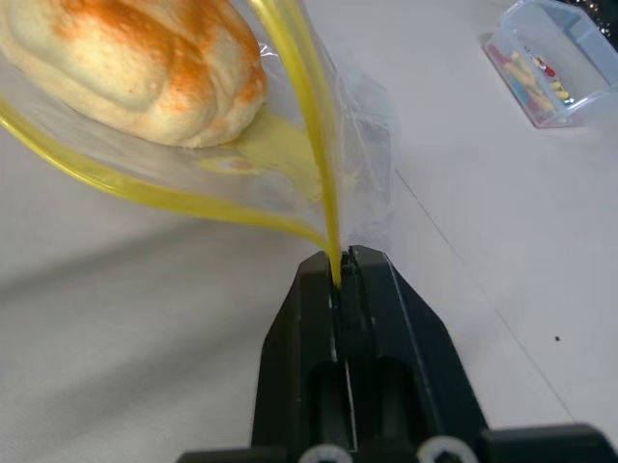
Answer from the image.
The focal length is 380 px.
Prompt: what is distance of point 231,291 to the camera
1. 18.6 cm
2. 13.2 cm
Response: 2.

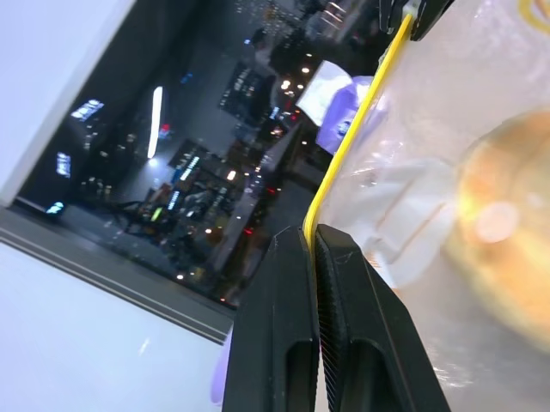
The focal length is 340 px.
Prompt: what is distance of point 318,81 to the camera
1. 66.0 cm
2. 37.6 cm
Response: 1.

